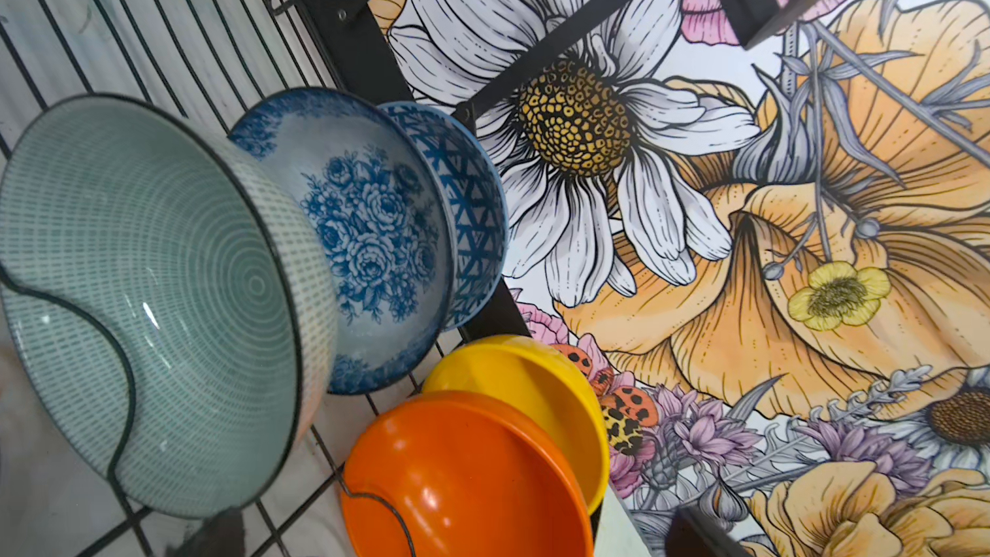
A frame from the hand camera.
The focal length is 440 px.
Operator: how far to the plain yellow bowl at (516, 370) from the fingertips
(in meters) Format: JSON
Robot: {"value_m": 0.148}
Operator: Along the viewing direction, how far away is the wallpaper (meters)? Format: JSON
Robot: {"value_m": 0.347}
Operator: Exercise: find the lateral displacement from the fingertips to the floral bowl at (333, 150). (in meters) Format: JSON Count right as positive.
Robot: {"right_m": -0.056}
Operator: How far to the side of the end effector does the wallpaper lie (meters)? Format: JSON Positive means right.
Robot: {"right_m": 0.278}
Operator: To line the hand up with the pale mint bowl at (146, 223), how far left or right, and how far up or down (meters)? Format: JSON Use signs: + is right and up.
Robot: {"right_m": -0.104, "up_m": 0.038}
Operator: Report the distance the pale mint bowl at (146, 223) lies ahead of the fingertips along the gripper's heading. (in meters) Format: JSON
Robot: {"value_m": 0.081}
